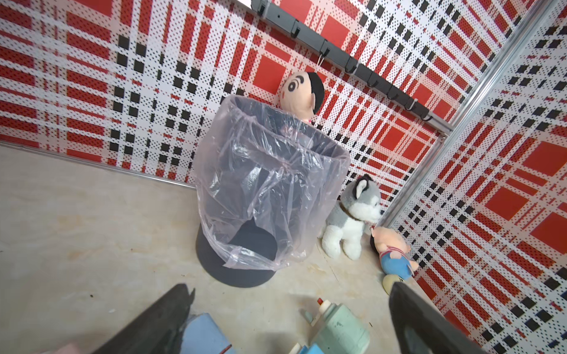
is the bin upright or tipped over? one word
upright

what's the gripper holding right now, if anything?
nothing

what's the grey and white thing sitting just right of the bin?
a stuffed husky dog toy

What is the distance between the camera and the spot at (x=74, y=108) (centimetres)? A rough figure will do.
The camera sees the spot at (x=74, y=108) at a depth of 48 centimeters.

